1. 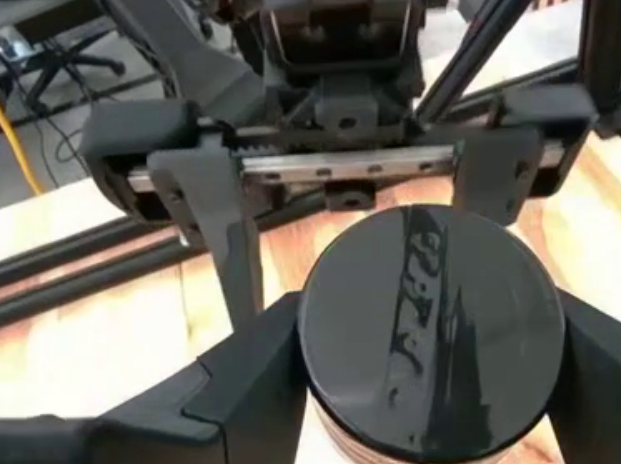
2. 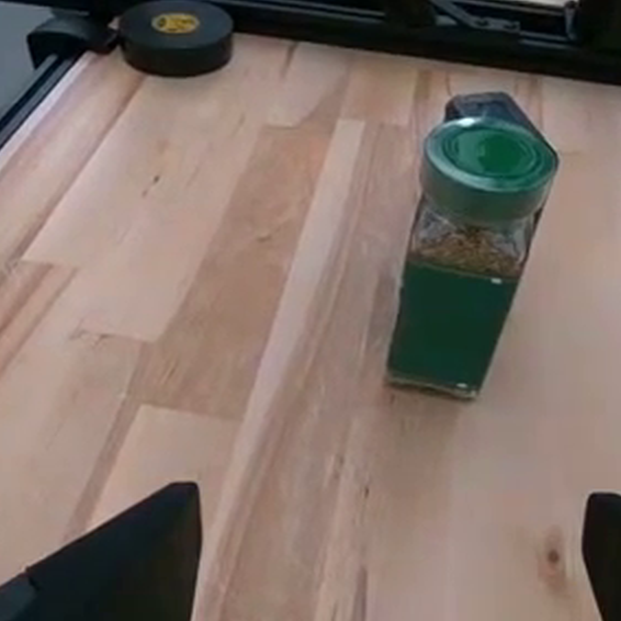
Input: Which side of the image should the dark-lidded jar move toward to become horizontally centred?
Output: left
